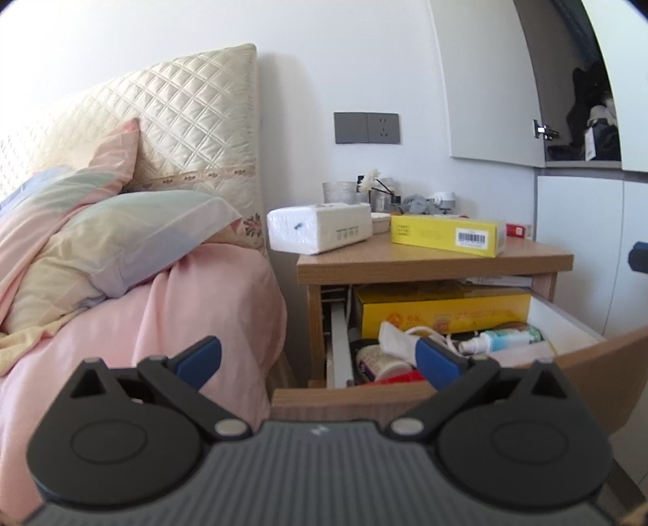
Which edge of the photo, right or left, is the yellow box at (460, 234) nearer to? right
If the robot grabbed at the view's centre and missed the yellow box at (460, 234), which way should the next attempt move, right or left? right
